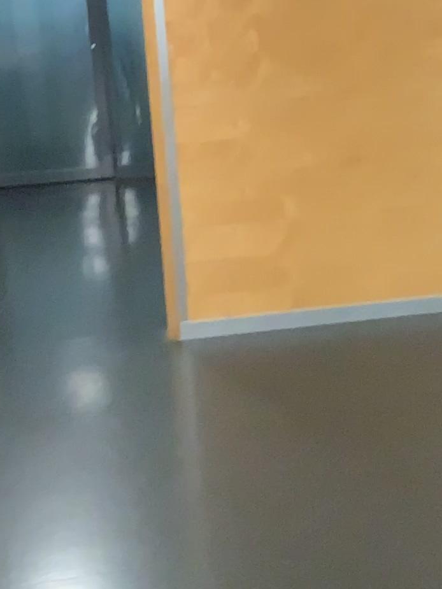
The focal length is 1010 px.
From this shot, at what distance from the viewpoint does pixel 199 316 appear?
4267mm

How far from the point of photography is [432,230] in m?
4.24

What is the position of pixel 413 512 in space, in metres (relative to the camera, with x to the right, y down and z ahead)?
(0.52, 0.59, 2.82)

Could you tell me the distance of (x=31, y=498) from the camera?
3052 mm

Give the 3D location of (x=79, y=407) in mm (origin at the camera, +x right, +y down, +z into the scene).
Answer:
(-492, 388, 3627)

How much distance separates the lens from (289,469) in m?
3.12

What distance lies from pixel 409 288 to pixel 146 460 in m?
1.58

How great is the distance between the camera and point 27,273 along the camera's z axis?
16.4 feet

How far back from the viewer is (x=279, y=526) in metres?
2.80

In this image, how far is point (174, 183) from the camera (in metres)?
4.05

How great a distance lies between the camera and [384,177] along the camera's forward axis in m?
4.15

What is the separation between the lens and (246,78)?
3.96 meters

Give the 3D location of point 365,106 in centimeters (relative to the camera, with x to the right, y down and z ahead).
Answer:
(59, -76, 405)
